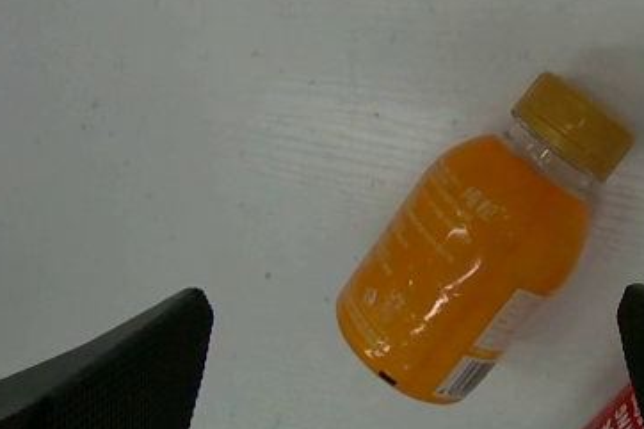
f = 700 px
Q: Sliding the orange bottle located at (488, 232) straight sideways out of the frame, which way is the longer trip, left or right?
A: left
Q: Sorting the image centre and the orange bottle located at (488, 232) by x ascending, which comes first, the centre or the object?
A: the centre
